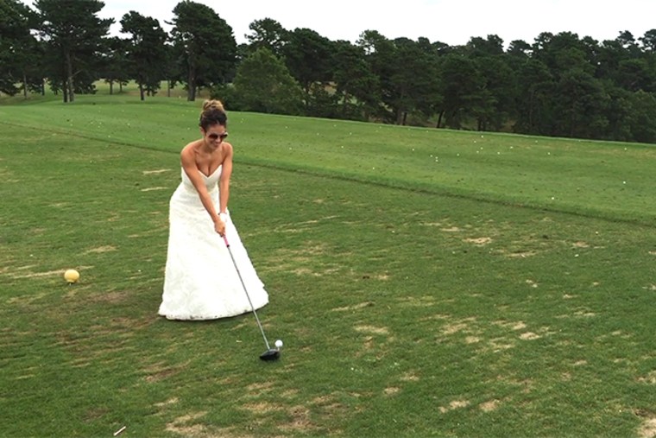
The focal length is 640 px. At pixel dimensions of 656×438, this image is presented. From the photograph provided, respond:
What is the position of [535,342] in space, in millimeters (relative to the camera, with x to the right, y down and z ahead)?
(1826, 1086, 5605)

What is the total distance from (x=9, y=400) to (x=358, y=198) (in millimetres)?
8134

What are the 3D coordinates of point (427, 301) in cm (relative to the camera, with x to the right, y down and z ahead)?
(104, 86, 668)

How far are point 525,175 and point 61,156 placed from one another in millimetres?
12089

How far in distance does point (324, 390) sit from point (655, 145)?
21.3m

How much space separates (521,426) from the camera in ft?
14.0

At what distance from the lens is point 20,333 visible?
19.7 ft

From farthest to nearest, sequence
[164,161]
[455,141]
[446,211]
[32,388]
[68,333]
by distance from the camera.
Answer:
1. [455,141]
2. [164,161]
3. [446,211]
4. [68,333]
5. [32,388]

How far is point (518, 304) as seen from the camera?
259 inches

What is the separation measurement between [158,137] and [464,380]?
19.4 m

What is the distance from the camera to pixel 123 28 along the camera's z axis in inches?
2906

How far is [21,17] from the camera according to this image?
70250 millimetres

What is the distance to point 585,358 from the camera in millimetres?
5270

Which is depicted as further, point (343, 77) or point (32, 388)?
point (343, 77)

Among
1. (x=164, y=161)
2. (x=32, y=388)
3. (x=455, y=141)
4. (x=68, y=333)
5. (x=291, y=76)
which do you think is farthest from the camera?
(x=291, y=76)

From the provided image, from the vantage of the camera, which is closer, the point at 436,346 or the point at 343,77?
the point at 436,346

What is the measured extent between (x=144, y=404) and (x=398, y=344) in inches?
86.5

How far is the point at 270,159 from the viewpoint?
17.3m

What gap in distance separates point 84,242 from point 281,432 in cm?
589

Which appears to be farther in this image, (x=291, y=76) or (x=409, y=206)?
(x=291, y=76)

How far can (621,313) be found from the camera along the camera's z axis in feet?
20.4

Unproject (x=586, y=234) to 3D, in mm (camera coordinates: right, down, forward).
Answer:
(3826, 230, 9430)

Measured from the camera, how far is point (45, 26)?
69312 millimetres
